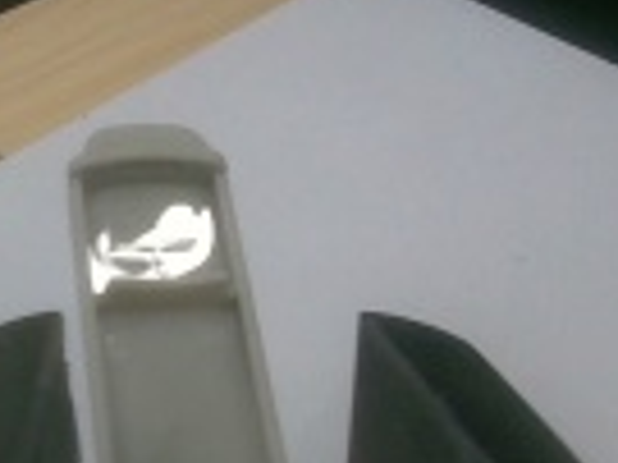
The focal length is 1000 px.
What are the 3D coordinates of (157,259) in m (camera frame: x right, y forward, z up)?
(-0.021, 0.134, -0.004)

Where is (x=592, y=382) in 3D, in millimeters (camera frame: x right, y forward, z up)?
(85, 323, -47)

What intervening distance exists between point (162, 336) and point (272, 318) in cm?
18.8

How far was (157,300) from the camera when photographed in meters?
0.131

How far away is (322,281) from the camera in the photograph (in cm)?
33.4

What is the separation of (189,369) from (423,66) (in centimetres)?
33.1

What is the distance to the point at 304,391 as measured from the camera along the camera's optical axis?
0.296 meters

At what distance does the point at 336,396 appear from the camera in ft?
0.977

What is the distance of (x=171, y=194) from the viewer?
0.473 ft

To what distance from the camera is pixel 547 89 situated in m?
0.446

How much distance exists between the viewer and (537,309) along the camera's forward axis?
1.128 feet

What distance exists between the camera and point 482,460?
0.257ft

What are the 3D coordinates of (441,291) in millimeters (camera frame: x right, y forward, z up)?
(42, 341, -20)

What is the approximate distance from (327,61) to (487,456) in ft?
1.204

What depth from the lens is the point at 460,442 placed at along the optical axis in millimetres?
81

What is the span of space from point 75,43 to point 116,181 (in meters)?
0.326
